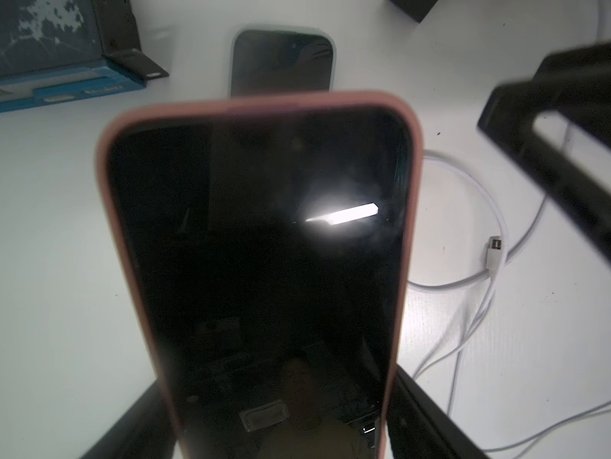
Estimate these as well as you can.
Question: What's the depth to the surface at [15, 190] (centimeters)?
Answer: Somewhere near 19.1 centimeters.

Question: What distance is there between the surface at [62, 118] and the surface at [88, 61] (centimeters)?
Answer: Looks like 7.7 centimeters.

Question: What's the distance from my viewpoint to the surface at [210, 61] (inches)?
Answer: Roughly 7.2 inches.

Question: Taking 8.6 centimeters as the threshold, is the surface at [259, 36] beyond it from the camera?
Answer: yes

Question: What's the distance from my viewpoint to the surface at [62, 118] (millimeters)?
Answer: Roughly 184 millimeters from the viewpoint.

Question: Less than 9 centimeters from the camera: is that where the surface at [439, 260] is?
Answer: no

